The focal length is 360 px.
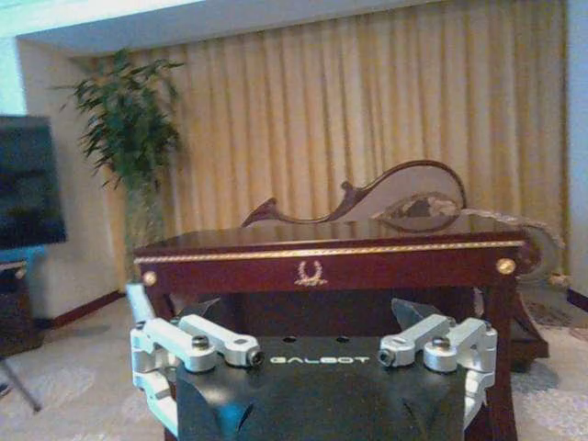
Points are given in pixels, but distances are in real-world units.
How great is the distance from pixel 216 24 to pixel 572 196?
2.919 metres

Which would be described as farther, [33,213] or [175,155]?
[175,155]

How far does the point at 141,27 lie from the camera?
9.036ft

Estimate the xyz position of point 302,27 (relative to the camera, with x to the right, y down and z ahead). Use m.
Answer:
(0.106, -1.677, 3.062)

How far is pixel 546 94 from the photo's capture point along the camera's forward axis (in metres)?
2.806

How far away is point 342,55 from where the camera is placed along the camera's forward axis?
118.93 inches

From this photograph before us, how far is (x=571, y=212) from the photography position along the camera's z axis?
98.04 inches

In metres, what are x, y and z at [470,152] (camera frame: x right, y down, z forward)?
(1.488, -0.574, 2.947)

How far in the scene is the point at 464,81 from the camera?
9.507 ft

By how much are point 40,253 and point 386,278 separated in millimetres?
2909

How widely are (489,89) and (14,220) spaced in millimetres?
3710

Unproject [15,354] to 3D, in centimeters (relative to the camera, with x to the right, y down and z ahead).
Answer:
(-188.2, 90.2, 243.1)

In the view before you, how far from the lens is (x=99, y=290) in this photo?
11.143ft

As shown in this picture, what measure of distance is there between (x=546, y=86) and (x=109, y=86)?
333.2 cm

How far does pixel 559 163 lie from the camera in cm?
282.2

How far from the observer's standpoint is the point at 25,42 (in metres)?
2.783

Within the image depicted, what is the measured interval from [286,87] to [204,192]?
1.209m

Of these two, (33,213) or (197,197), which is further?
(197,197)

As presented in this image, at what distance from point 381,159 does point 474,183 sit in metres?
0.784

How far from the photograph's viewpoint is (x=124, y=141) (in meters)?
2.613
